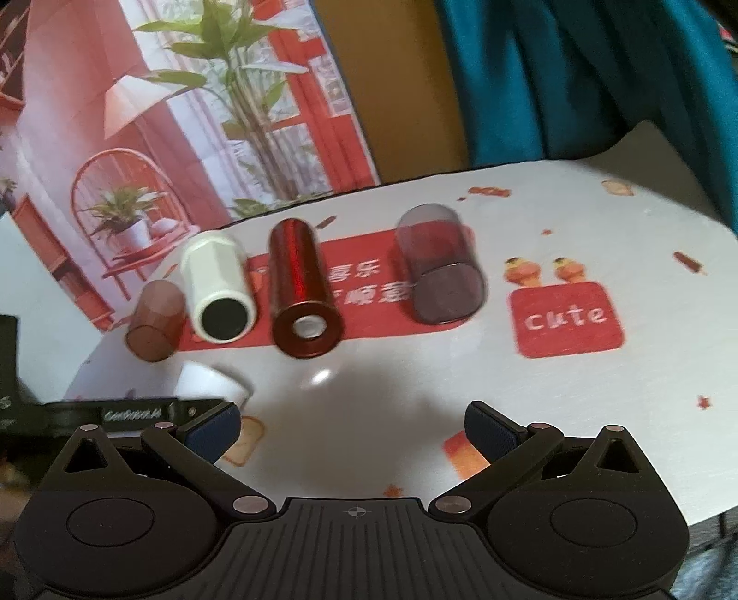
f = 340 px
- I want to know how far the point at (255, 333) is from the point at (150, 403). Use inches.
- 7.9 inches or so.
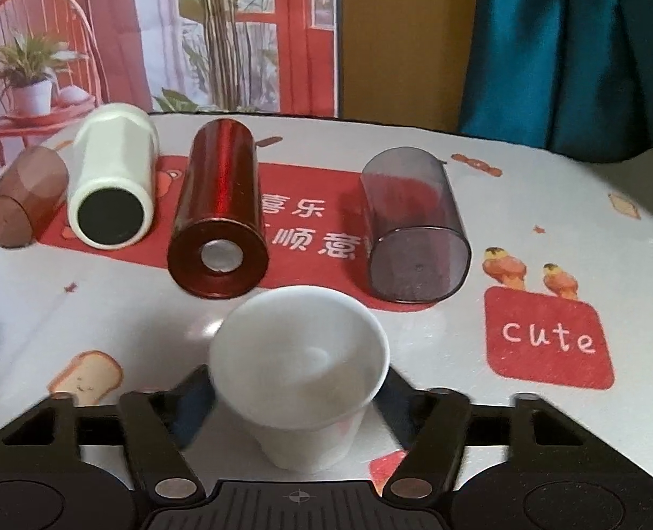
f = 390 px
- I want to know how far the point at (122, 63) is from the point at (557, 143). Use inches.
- 32.0 inches or so.
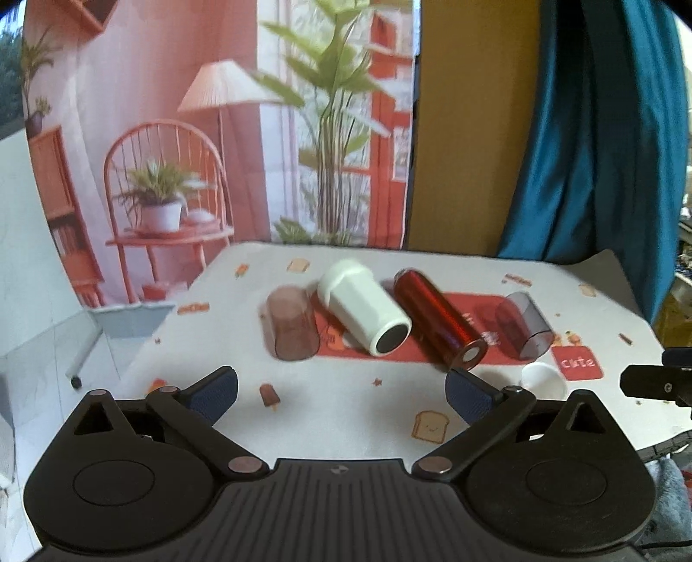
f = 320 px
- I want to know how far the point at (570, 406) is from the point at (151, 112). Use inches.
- 38.5 inches or so.
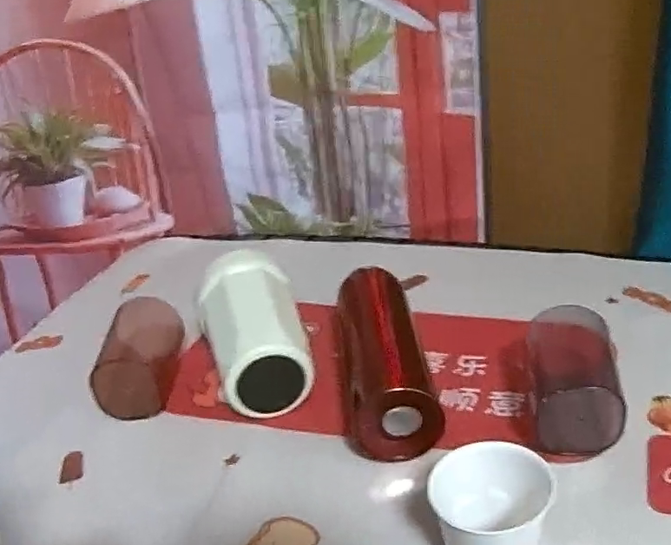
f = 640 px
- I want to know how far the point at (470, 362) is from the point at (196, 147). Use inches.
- 25.4 inches or so.
